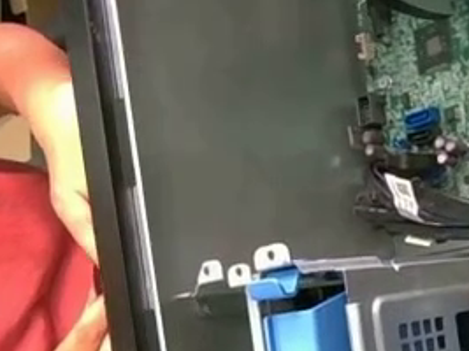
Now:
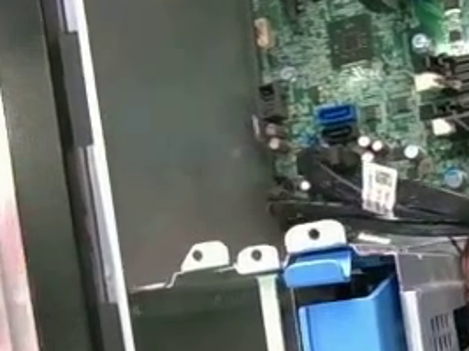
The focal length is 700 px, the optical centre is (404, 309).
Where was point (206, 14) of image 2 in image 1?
[296, 44]
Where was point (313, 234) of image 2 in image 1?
[270, 255]
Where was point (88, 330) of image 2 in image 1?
[133, 330]
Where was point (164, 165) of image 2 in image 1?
[225, 189]
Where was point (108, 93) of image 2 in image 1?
[154, 141]
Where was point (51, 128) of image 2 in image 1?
[107, 176]
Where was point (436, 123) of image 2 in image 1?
out of view
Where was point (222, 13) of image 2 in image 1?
[317, 37]
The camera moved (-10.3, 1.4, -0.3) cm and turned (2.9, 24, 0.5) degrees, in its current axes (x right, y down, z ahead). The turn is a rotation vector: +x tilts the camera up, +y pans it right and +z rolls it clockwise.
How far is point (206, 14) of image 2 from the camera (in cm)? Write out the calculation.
Match in image 1: (296, 44)
Lens distortion: small
With the camera's turn undone = (296, 44) rotated by (-2.9, -24, -0.5) degrees = (-43, 45)
Disparity in x = -43 - 206 = -249 px
Pixels from centre = -43 - 404 = -447 px
Depth = (focal length * move right - pixels from centre * move ahead) / disparity = (700 * (-10.3) - (-447) * (-0.3)) / (-249) = (-7210 - 134.1) / (-249) = -7344.1 / (-249) = 29.5 cm
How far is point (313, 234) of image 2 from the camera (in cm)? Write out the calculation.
Match in image 1: (270, 255)
Lens distortion: small
With the camera's turn undone = (270, 255) rotated by (-2.9, -24, -0.5) degrees = (-83, 287)
Disparity in x = -83 - 313 = -396 px
Pixels from centre = -83 - 404 = -487 px
Depth = (focal length * move right - pixels from centre * move ahead) / disparity = (700 * (-10.3) - (-487) * (-0.3)) / (-396) = (-7210 - 146.1) / (-396) = -7356.1 / (-396) = 18.6 cm
